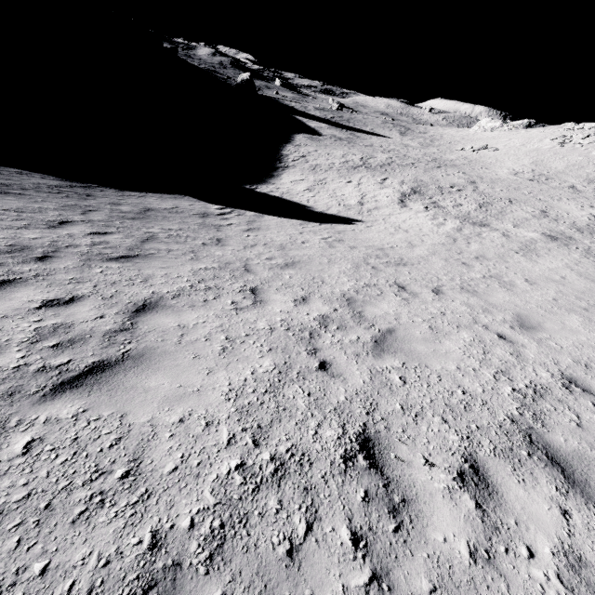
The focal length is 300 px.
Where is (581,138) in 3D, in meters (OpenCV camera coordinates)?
(38.37, -21.41, 40.19)

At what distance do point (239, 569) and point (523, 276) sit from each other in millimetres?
11868

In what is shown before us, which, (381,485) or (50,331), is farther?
(50,331)

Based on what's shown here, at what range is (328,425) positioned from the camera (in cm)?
326

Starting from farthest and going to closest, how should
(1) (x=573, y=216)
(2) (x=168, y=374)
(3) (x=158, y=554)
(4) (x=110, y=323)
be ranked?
1. (1) (x=573, y=216)
2. (4) (x=110, y=323)
3. (2) (x=168, y=374)
4. (3) (x=158, y=554)

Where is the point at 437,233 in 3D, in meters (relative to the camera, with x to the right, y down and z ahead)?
(7.05, -3.21, 15.00)

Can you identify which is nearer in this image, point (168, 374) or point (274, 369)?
point (168, 374)

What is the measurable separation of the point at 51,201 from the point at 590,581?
13.6 metres

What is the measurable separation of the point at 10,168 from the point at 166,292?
11807mm

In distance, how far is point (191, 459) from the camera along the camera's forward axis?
2.59m

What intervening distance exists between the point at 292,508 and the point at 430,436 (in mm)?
1857

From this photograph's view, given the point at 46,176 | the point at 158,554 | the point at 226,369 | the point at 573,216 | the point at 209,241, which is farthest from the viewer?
the point at 573,216

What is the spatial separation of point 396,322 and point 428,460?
130 inches

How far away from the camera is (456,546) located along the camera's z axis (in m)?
2.35

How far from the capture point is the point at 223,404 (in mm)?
3230

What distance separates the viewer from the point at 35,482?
86.2 inches

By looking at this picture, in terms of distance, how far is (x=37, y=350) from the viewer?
3.48 m

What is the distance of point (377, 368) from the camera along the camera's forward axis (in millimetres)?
4449

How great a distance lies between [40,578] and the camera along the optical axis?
68.5 inches

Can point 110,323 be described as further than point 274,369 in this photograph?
Yes

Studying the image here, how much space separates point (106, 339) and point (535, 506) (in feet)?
16.6

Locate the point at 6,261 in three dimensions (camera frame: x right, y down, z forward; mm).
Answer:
(-5199, -641, 5324)

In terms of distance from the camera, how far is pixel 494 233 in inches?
592
